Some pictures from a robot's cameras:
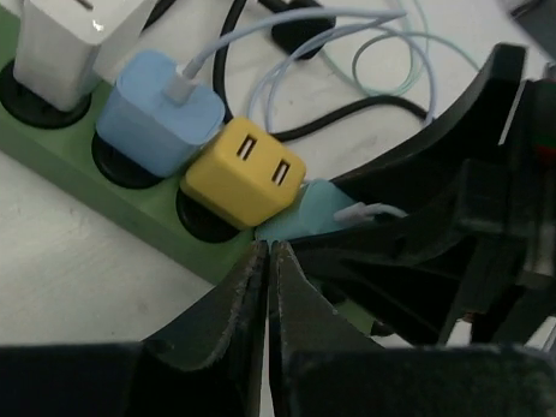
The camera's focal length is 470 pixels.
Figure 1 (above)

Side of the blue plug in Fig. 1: left.
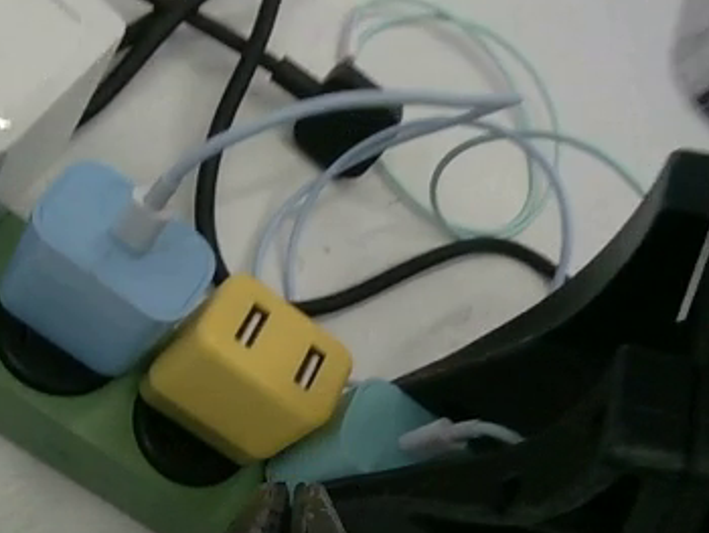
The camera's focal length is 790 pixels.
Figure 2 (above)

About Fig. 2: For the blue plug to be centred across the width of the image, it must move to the right.
